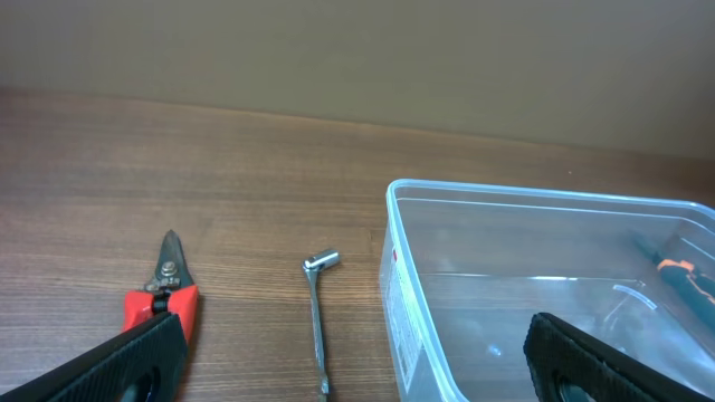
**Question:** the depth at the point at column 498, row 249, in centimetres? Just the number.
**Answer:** 33.7

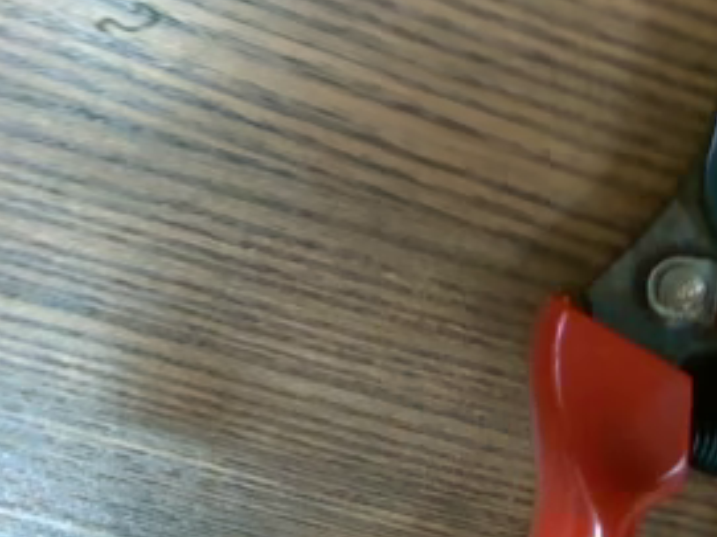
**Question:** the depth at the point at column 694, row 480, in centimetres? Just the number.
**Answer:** 12.4

